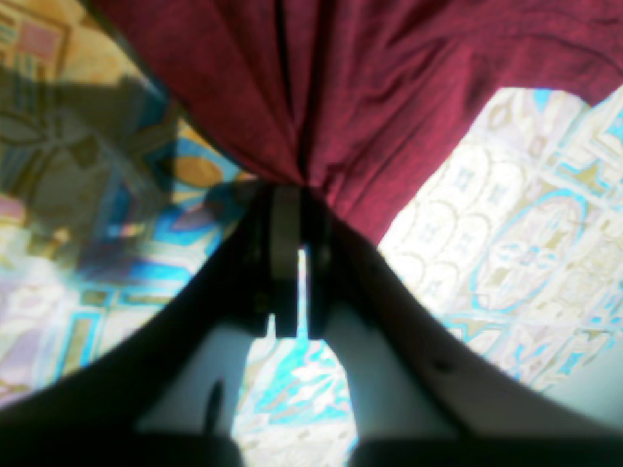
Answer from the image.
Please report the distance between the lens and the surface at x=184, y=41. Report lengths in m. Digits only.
0.088

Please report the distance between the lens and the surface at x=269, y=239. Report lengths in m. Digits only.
0.091

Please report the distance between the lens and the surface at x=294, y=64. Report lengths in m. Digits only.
0.100

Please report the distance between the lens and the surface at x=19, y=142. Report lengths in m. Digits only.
0.086

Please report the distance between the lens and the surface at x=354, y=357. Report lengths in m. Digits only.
0.081

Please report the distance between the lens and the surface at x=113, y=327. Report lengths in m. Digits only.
0.121

